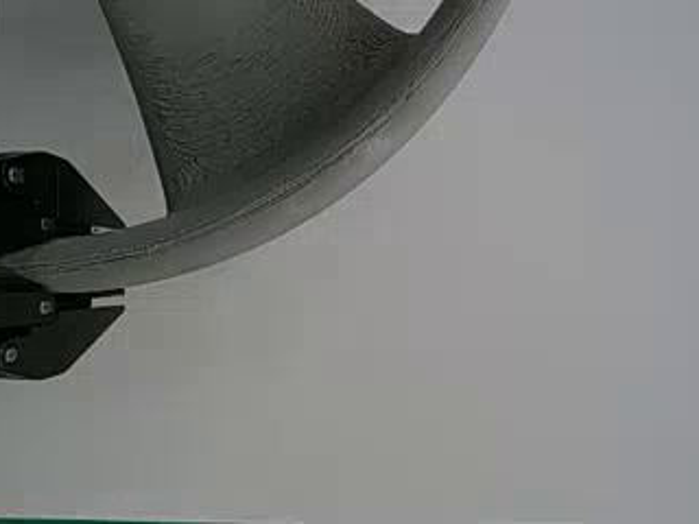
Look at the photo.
Q1. Could you estimate how far the wheel at pixel (287,206) is from the camera? A rough figure will do.
A1. around 11 cm

Q2. I want to know how far pixel (27,269) is from the camera. A rough figure will do.
A2. around 11 cm

Q3. Camera distance of pixel (599,431)? A rough figure will do.
A3. around 25 cm

Q4. How far back from the lens is pixel (376,263)? A rough figure will do.
A4. around 25 cm

Q5. I'd like to know the distance between pixel (632,348) and the wheel at pixel (287,206). A rough figure will do.
A5. around 22 cm

Q6. Pixel (553,407): more than 16 cm from the lens or not? Write 1 for yes and 0 for no.
A6. 1

